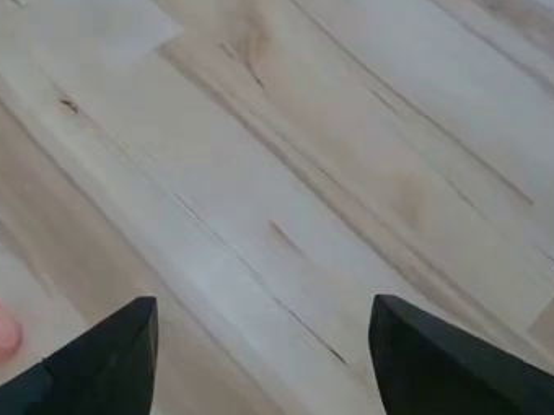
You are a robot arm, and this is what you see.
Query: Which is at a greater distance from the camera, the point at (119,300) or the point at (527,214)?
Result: The point at (527,214).
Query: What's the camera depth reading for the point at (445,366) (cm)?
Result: 7.9 cm.
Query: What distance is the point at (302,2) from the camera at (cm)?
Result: 29.5 cm.
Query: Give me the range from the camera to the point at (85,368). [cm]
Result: 6.9 cm.
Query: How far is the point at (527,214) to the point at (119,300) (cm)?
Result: 18.4 cm.
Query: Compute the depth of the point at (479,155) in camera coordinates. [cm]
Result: 26.3 cm.
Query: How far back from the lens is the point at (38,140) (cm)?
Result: 24.0 cm.
